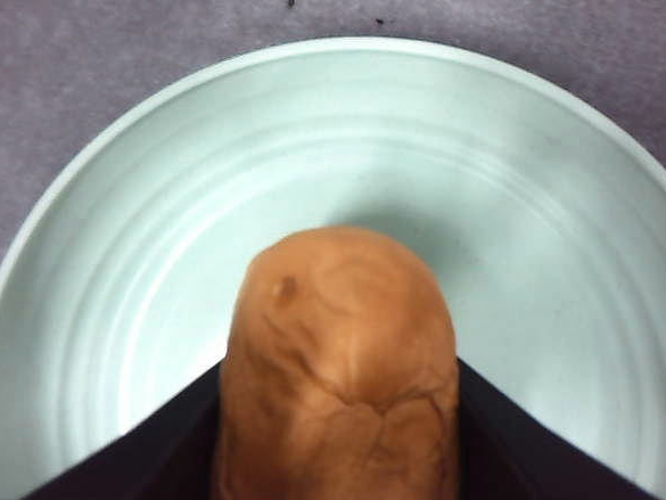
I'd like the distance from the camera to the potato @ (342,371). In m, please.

It's roughly 0.089 metres from the lens.

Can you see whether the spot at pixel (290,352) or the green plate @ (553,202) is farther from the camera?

It would be the green plate @ (553,202).

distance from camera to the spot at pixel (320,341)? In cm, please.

9.2 centimetres or so.

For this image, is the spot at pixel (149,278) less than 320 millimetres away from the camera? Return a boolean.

True

